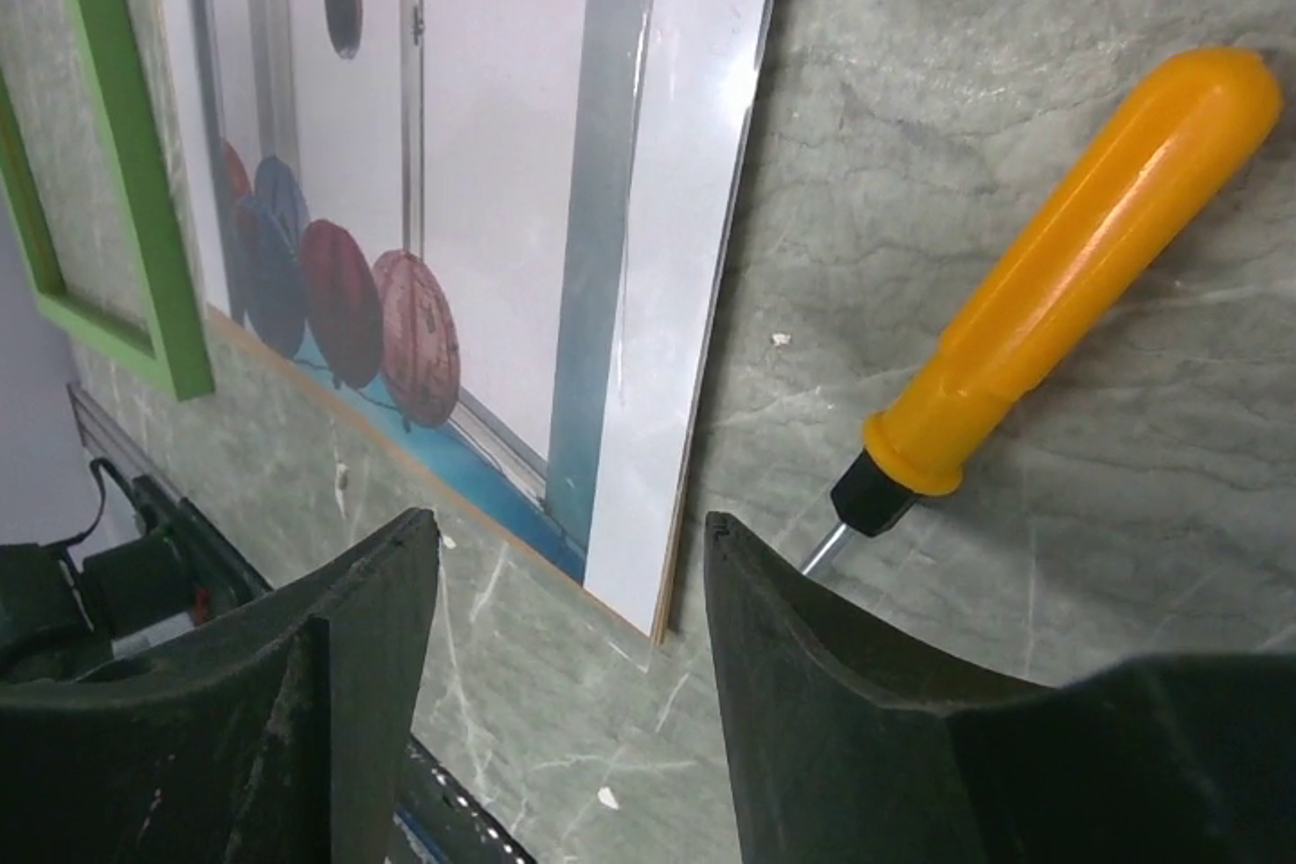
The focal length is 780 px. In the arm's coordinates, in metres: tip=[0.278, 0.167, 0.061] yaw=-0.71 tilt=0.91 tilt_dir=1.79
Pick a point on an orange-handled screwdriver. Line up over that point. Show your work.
Orange-handled screwdriver: at (1196, 117)
Spot straight below the gripper: (733, 451)
Gap right in the picture ≈ 0.076 m
Gap up in the picture ≈ 0.073 m
Picture right, in the arm's axes = (cos(yaw), sin(yaw)) = (cos(-0.71), sin(-0.71)) = (0.758, -0.652)
Picture up, in the arm's axes = (-sin(yaw), cos(yaw)) = (0.652, 0.758)
Move = gap right × picture right + gap up × picture up = 0.076 × (0.758, -0.652) + 0.073 × (0.652, 0.758) = (0.105, 0.006) m
Target = tip + move = (0.278, 0.167) + (0.105, 0.006) = (0.383, 0.173) m
Distance to move = √(0.105² + 0.006²) = 0.105 m
Lined up before the move (within 0.02 m)? 0.105 ≥ 0.02, so no
